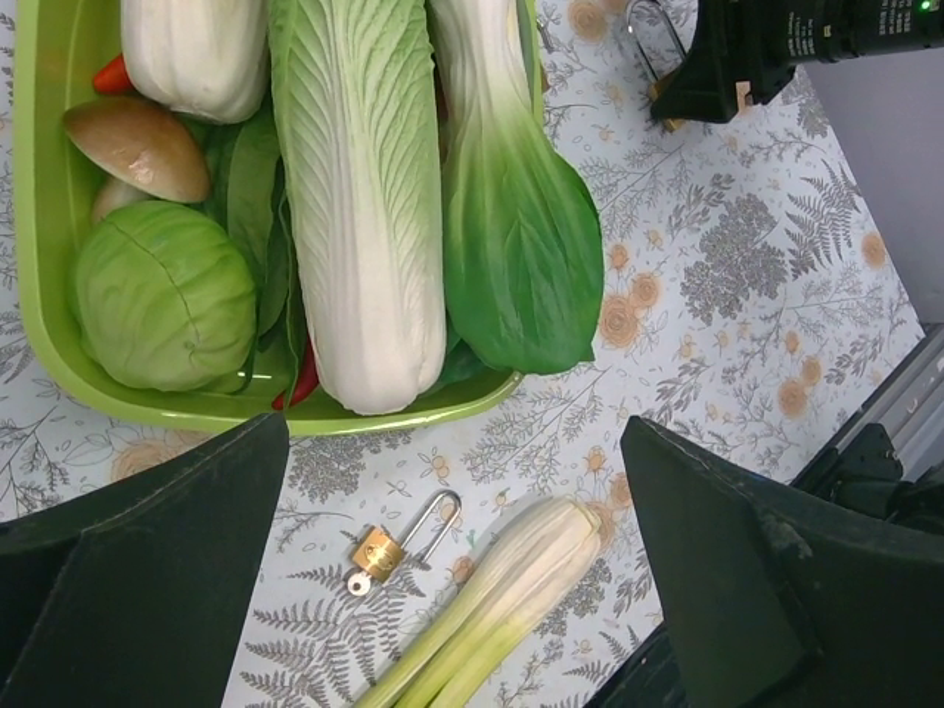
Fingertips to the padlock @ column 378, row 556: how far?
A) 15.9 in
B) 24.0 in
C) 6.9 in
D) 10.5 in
D
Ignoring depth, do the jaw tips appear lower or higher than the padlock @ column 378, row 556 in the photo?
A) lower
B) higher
B
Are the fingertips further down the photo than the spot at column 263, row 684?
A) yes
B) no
B
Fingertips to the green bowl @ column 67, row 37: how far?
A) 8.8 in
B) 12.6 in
B
